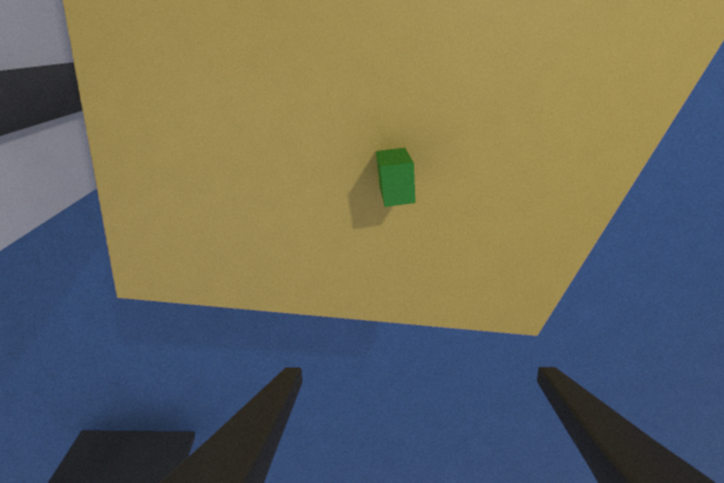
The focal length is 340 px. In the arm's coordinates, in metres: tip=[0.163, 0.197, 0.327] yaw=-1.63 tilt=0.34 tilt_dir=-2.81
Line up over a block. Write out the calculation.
Block: pixel (396, 176)
Spot straight below the gripper: (365, 145)
Gap right in the picture ≈ 0.029 m
Gap up in the picture ≈ -0.019 m
Picture right, in the arm's axes = (cos(yaw), sin(yaw)) = (cos(-1.63), sin(-1.63)) = (-0.059, -0.998)
Picture up, in the arm's axes = (-sin(yaw), cos(yaw)) = (0.998, -0.059)
Move = gap right * picture right + gap up * picture up = 0.029 * (-0.059, -0.998) + (-0.019) * (0.998, -0.059) = (-0.021, -0.028) m
Goal = tip + move = (0.163, 0.197) + (-0.021, -0.028) = (0.142, 0.169) m
Length of the move = sqrt((-0.021)^2 + (-0.028)^2) = 0.035 m
Lined up before moving (within 0.02 m)? 0.035 >= 0.02, so no
